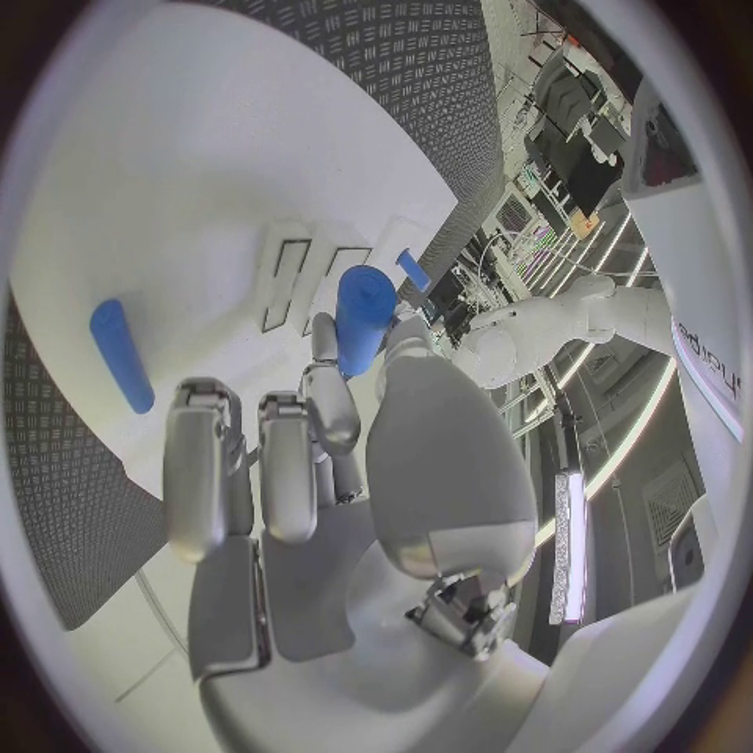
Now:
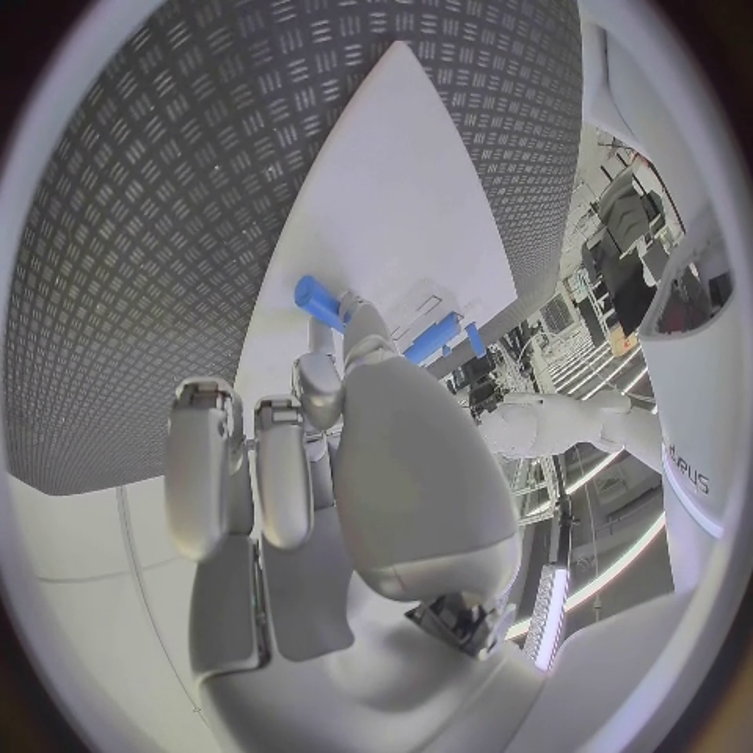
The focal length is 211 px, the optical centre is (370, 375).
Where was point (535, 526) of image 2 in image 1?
[538, 431]
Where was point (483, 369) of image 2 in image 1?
[452, 294]
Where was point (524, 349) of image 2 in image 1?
[482, 260]
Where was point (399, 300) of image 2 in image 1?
[249, 277]
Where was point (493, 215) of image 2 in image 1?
[340, 75]
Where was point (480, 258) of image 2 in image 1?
[360, 155]
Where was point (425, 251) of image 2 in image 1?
[233, 190]
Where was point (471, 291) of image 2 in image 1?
[377, 211]
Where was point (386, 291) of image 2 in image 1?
[214, 279]
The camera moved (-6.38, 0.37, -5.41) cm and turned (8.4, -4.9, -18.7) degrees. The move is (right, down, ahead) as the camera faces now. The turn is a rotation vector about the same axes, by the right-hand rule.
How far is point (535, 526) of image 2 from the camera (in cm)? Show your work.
Same point in image 1: (538, 431)
Lens distortion: too large to triangulate
Estimated depth ~ 203.1 cm
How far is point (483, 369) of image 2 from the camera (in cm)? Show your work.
Same point in image 1: (452, 294)
Lens distortion: too large to triangulate
Estimated depth ~ 173.6 cm
